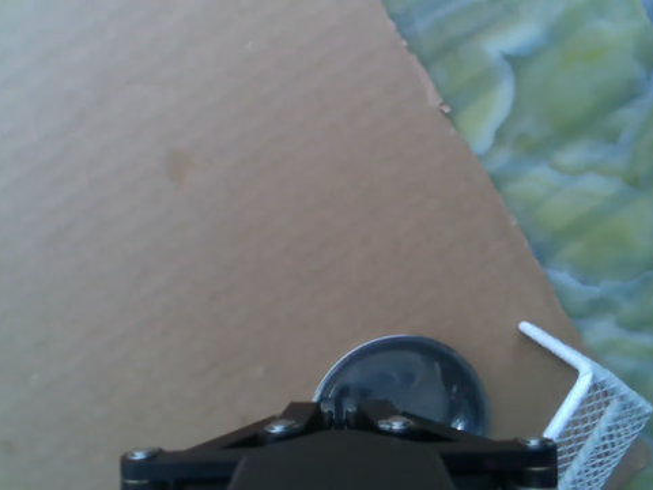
Find the depth of pixel x=80, y=140. 0.235 m
Could you tell me how far apart pixel x=71, y=157 and pixel x=14, y=323 really are? 0.068 m
Is distance camera to pixel x=71, y=157 smaller than 0.2 m? nope
For this image, determine the depth of pixel x=19, y=339. 0.245 m
Quick sanity check: pixel x=140, y=290 more than 0.4 m out from the camera? nope
